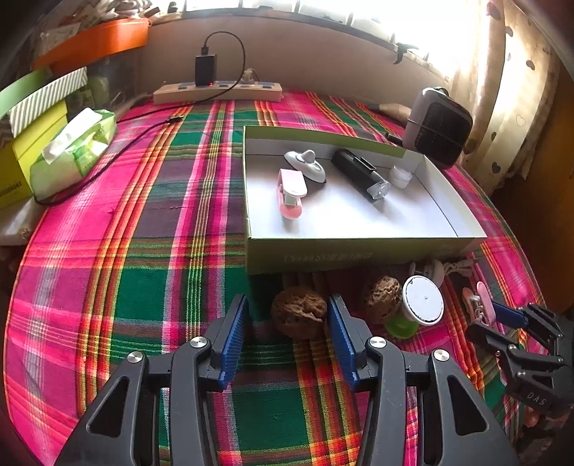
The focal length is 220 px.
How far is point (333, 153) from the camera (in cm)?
23.4
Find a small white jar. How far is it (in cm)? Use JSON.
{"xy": [401, 176], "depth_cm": 22.7}
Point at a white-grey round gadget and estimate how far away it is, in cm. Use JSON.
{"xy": [305, 165], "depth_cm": 18.7}
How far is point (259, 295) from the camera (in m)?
0.13
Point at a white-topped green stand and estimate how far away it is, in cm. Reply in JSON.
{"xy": [418, 305], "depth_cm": 11.0}
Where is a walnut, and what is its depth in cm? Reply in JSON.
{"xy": [299, 317], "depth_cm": 10.8}
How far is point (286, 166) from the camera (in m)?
0.22
